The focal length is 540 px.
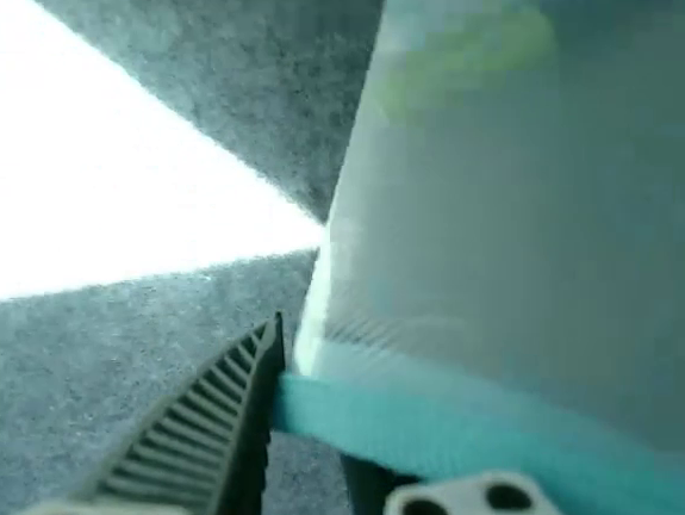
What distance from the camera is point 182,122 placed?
0.20m

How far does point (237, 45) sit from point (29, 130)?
9.2 cm

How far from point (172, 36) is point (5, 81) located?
7.2cm

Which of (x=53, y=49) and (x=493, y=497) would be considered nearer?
(x=493, y=497)

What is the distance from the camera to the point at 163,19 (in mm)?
195

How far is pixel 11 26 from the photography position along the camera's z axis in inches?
8.11

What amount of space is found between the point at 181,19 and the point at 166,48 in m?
0.01

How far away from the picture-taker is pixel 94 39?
0.20 metres

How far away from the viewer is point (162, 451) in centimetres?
8.8

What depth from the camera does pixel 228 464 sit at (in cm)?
8.7

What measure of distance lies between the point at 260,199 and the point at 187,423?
124mm

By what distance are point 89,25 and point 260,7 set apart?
6.4cm

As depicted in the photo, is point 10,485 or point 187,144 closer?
point 187,144

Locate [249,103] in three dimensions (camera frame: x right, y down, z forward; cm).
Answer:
(-3.4, -5.7, 20.0)

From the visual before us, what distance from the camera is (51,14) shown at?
0.20 meters

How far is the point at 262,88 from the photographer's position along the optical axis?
0.648 ft

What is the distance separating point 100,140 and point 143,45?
4.0cm

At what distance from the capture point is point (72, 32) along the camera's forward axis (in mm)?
202

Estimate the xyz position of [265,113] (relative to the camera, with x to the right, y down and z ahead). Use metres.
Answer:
(-0.029, -0.053, 0.200)

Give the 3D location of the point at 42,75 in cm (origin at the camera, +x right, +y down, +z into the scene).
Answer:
(-11.4, -6.9, 20.8)

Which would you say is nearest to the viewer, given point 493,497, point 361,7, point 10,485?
point 493,497

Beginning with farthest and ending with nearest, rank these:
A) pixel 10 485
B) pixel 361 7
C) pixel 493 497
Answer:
pixel 10 485 > pixel 361 7 > pixel 493 497
